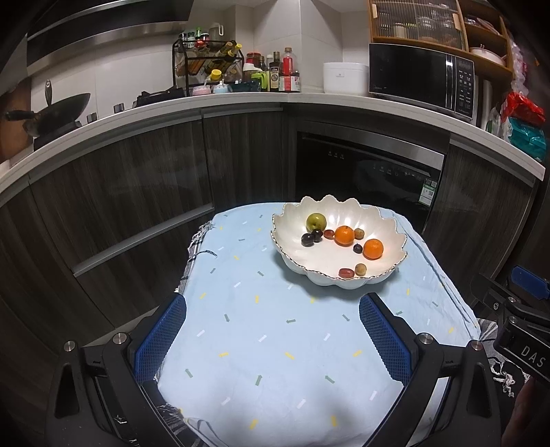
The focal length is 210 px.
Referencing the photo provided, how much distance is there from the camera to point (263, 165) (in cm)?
83.4

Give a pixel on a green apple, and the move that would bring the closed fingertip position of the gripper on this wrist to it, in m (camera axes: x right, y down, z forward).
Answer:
[316, 222], offset (0.100, -0.061, 0.338)

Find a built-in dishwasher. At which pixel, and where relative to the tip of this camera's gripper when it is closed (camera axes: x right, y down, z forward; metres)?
(367, 172), offset (0.331, -0.247, 0.526)

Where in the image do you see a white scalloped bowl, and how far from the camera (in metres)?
(392, 228), 0.416 metres

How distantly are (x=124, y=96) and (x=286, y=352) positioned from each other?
1220 mm

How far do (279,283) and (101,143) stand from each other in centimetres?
57.9

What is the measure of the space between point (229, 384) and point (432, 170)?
703 mm

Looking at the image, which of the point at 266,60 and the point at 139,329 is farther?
the point at 266,60

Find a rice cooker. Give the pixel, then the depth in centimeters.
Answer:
(345, 78), 72.0 centimeters

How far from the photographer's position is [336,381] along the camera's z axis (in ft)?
0.727

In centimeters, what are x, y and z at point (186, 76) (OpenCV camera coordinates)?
(-38.9, -71.7, 70.3)

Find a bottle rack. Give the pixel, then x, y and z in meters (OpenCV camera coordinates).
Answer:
[202, 64], at (-0.352, -0.853, 0.759)

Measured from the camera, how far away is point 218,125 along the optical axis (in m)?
0.619

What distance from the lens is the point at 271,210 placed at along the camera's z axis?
0.599m

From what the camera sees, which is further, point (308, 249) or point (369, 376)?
point (308, 249)

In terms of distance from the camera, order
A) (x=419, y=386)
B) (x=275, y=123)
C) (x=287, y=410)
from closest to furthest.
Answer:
1. (x=419, y=386)
2. (x=287, y=410)
3. (x=275, y=123)

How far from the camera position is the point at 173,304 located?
0.304 feet

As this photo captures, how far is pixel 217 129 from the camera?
2.044ft

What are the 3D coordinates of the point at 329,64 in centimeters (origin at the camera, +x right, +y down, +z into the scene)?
(27.1, -80.1, 73.0)

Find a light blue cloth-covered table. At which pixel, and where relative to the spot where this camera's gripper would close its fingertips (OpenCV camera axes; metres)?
[275,330], offset (0.005, 0.112, 0.167)

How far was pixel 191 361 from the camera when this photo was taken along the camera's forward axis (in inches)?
9.69

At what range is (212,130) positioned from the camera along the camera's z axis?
0.617 meters

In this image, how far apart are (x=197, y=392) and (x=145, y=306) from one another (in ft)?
2.133
